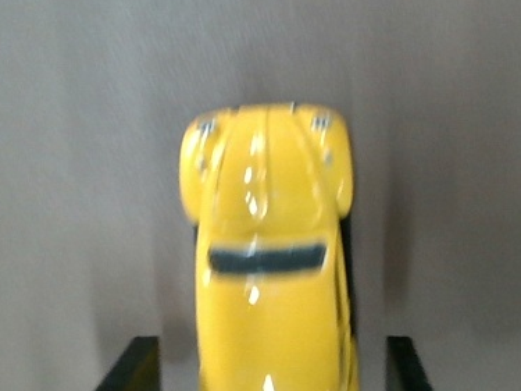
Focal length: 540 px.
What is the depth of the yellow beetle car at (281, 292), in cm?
13.4
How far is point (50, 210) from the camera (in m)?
0.164
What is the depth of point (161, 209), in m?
0.165
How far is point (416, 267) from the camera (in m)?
0.168
